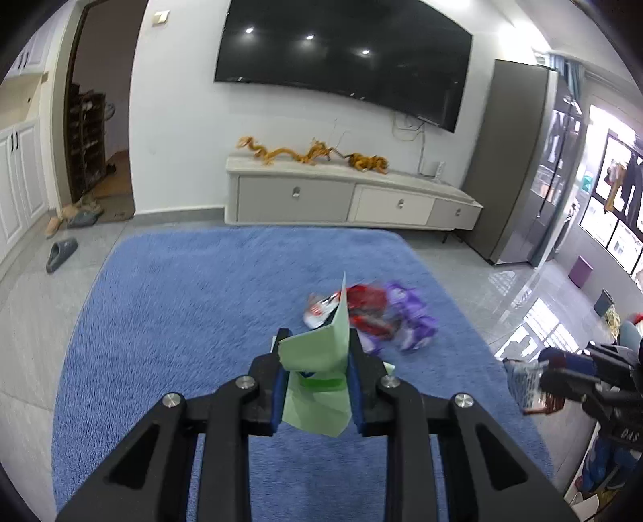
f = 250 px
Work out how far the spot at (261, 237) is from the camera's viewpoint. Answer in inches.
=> About 16.9 inches.
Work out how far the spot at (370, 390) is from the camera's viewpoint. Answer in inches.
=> About 2.9 inches.
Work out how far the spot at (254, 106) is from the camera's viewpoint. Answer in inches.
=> About 40.9 inches.
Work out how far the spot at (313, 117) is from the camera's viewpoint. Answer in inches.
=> About 46.0 inches.
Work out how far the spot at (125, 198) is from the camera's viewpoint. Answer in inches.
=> About 58.1 inches.
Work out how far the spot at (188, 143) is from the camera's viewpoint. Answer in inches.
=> About 41.1 inches.
